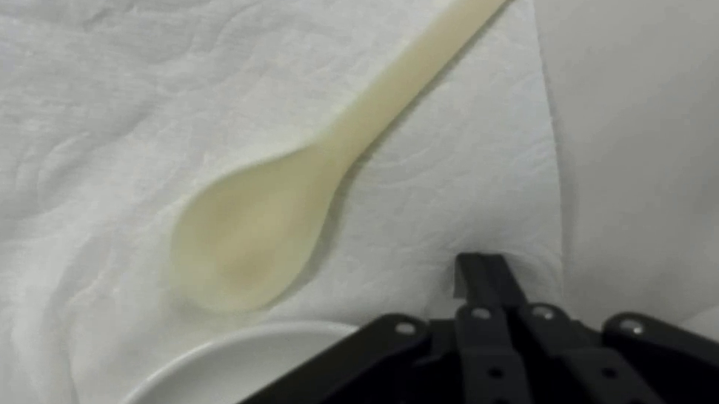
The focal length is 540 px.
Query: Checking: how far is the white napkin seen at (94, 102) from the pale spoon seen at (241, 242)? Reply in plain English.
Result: The estimated distance from the pale spoon seen at (241, 242) to the white napkin seen at (94, 102) is 5 centimeters.
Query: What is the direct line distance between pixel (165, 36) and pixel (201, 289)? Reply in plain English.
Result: In the real scene, pixel (165, 36) and pixel (201, 289) are separated by 7 centimeters, point to point.
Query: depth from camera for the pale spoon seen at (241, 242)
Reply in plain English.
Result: The distance between the lens and the pale spoon seen at (241, 242) is 16 centimeters.
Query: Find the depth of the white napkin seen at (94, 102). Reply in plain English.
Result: In camera coordinates, the white napkin seen at (94, 102) has a depth of 15 centimeters.
